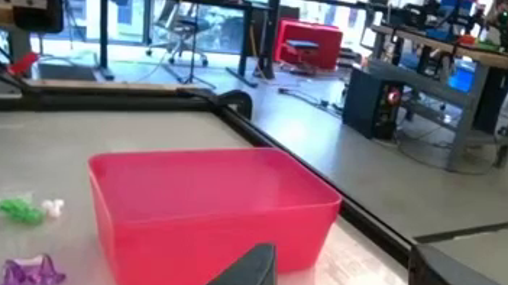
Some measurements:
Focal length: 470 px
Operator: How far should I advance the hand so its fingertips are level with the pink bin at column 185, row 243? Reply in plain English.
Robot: In the gripper's forward direction, the gap from the tips to the pink bin at column 185, row 243 measures 7.6 in.
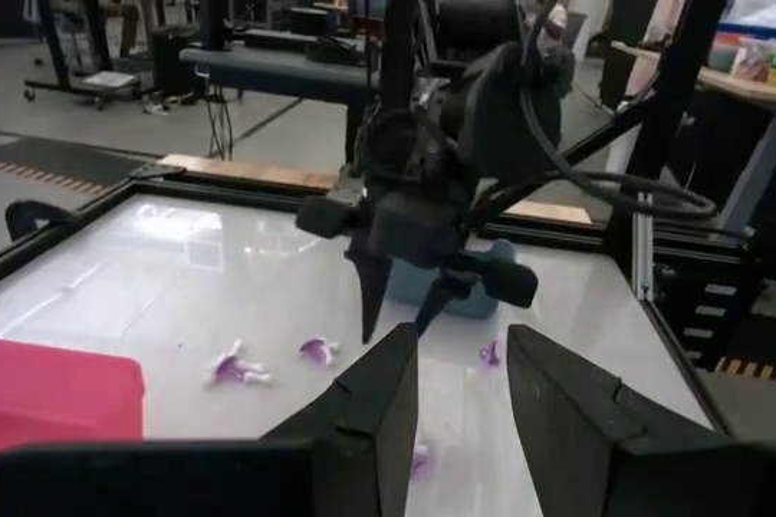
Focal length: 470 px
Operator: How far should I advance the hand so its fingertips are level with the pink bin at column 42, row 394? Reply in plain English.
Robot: In the gripper's forward direction, the gap from the tips to the pink bin at column 42, row 394 measures 7.4 in.
